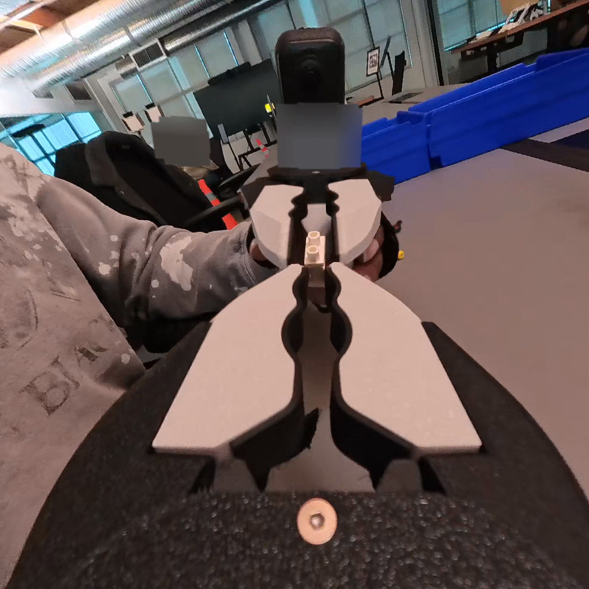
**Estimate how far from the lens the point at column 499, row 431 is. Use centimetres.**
6.3 cm

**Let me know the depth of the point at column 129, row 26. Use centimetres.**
475.8 cm

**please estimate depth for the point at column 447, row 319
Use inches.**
10.7 in

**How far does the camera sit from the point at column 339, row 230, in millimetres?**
150 mm

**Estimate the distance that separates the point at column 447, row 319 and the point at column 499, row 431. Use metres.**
0.227 m

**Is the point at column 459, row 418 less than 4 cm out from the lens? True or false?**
false

